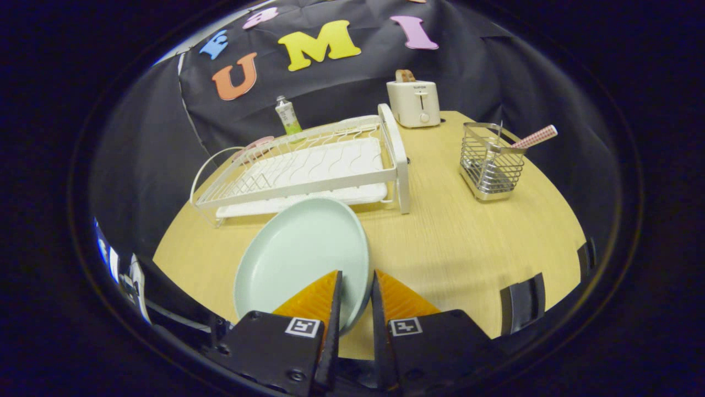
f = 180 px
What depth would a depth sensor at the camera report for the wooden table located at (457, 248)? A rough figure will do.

18 centimeters.

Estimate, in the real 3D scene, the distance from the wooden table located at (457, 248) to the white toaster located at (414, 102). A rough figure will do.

44 centimeters.

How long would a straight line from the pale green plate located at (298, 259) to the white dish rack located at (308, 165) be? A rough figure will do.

28 centimeters.

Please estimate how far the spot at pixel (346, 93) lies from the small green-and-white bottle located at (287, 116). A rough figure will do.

32 centimeters.

